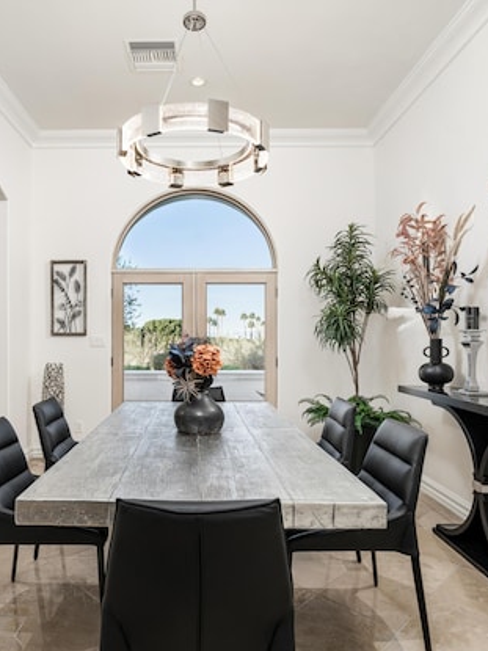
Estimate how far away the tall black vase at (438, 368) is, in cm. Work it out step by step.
Edge pixels: (436, 337), (437, 392)
Real size ≈ 36.9 cm
Apparent size = √((437 − 436)² + (392 − 337)²) = 55 px
Focal length ≈ 480 px
Depth = focal length × real size ÷ apparent size = 480 × 36.9 ÷ 55 = 322.0 cm
